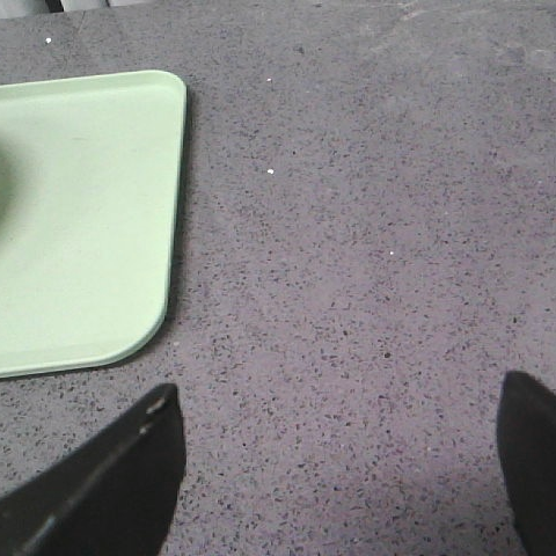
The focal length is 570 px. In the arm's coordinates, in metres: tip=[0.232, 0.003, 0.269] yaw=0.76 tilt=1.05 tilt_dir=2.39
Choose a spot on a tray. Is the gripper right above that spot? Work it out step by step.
Tray: at (77, 156)
Spot straight below the gripper: below the picture
Gap right in the picture ≈ -0.212 m
Gap up in the picture ≈ 0.280 m
Picture right, in the arm's axes = (cos(yaw), sin(yaw)) = (cos(0.76), sin(0.76)) = (0.725, 0.689)
Picture up, in the arm's axes = (-sin(yaw), cos(yaw)) = (-0.689, 0.725)
Move = gap right × picture right + gap up × picture up = -0.212 × (0.725, 0.689) + 0.280 × (-0.689, 0.725) = (-0.347, 0.057) m
New position = tip + move = (0.232, 0.003) + (-0.347, 0.057) = (-0.115, 0.060) m
Distance to move = √((-0.347)² + 0.057²) = 0.352 m
Lined up (within 0.02 m)? 0.352 ≥ 0.02, so no
